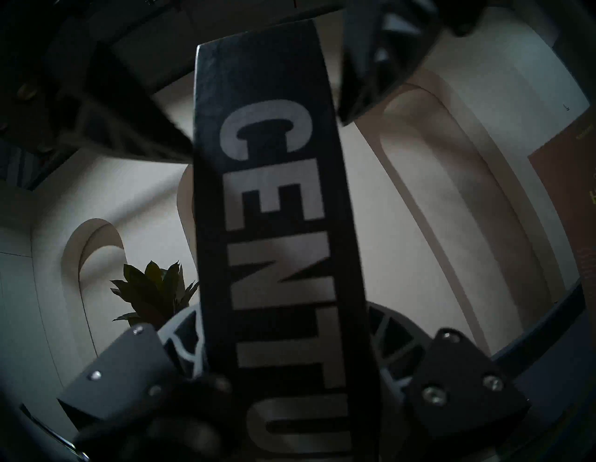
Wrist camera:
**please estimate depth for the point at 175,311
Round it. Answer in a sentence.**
From the lens, the point at 175,311 is about 4 ft away.

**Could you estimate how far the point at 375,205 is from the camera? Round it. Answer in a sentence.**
The point at 375,205 sits 4 ft from the camera.

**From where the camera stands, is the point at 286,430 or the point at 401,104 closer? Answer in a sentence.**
Weighing the point at 286,430 against the point at 401,104 for camera distance, the nearer is the point at 286,430.

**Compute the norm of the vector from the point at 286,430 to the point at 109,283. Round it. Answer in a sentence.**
The point at 286,430 and the point at 109,283 sit about 7 ft from each other.

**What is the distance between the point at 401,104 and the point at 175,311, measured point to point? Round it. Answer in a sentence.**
Measured in 3D, the distance from the point at 401,104 to the point at 175,311 is 7 ft.

